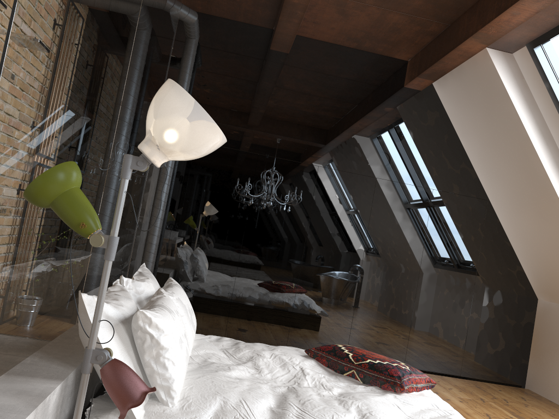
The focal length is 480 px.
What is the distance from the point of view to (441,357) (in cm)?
534

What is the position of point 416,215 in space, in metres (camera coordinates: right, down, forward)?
(1.51, 0.06, 5.36)

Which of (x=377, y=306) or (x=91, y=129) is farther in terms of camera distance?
(x=377, y=306)

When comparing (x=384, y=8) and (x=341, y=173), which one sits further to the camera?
(x=341, y=173)

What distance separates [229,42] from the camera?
5162 millimetres

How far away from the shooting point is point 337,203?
5252 millimetres

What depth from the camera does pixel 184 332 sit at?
2.39 meters

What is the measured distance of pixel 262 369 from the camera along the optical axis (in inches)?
111

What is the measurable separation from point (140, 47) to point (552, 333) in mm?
4967

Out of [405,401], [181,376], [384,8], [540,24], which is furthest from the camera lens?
[384,8]

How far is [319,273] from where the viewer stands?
5200mm

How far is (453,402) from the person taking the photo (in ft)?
14.1

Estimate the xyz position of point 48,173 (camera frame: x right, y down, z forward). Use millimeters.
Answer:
(-669, -105, 1402)

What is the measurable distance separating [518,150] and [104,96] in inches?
151

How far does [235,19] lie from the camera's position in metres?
5.15

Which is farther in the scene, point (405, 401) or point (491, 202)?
point (491, 202)

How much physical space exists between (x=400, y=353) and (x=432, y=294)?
73 centimetres

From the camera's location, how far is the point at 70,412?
201cm

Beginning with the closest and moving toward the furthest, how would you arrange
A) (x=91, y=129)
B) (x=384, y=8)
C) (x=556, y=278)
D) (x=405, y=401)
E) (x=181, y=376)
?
(x=181, y=376), (x=91, y=129), (x=405, y=401), (x=384, y=8), (x=556, y=278)

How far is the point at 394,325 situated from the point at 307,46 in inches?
126

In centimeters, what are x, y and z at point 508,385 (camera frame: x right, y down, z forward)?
(257, 198, 543)

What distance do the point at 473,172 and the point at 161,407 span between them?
458 cm

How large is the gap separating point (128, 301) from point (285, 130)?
3304mm
